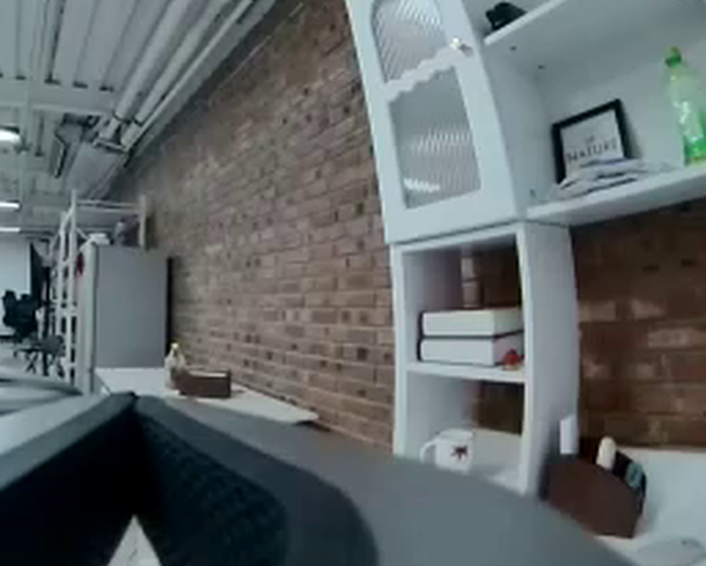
[INFO] point <204, 20> distance from viewpoint: 168 cm
[INFO] point <287, 482> to point <361, 127> dist: 147 cm
[INFO] lens-to-point <278, 160> distance: 178 cm
[INFO] point <166, 259> depth: 260 cm
